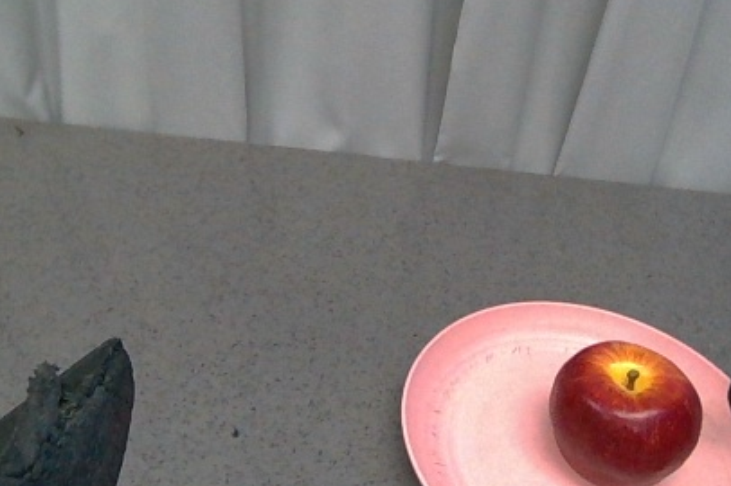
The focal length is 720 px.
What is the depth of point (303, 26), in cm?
70.2
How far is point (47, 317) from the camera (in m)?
0.527
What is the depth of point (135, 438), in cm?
43.9
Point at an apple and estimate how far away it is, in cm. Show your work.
Pixel: (625, 413)
Edge pixels: (571, 466), (673, 364)
Size in the image = √((673 - 571)² + (466 - 364)²) = 144 px
Actual size ≈ 8.1 cm
Distance = focal length · actual size / size in the image = 720 · 8.1 / 144 = 40.5 cm
